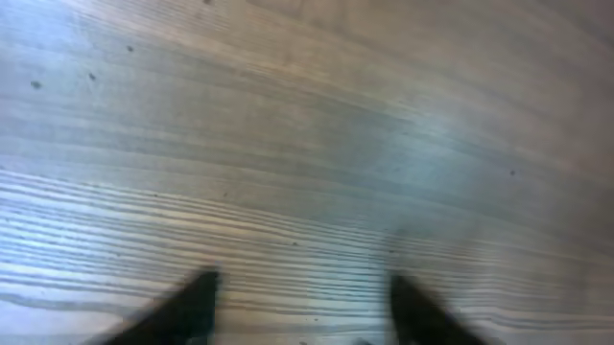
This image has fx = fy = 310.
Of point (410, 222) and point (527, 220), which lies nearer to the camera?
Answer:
Point (410, 222)
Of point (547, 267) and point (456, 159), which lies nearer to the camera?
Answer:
Point (456, 159)
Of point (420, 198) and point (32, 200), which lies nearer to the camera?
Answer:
Point (32, 200)
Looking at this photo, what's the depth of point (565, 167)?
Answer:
41.0 cm
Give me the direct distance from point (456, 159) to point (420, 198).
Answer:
6.0 cm
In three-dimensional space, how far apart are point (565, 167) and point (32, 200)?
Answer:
58.4 cm
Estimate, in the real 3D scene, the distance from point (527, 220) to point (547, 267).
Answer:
11.4 cm
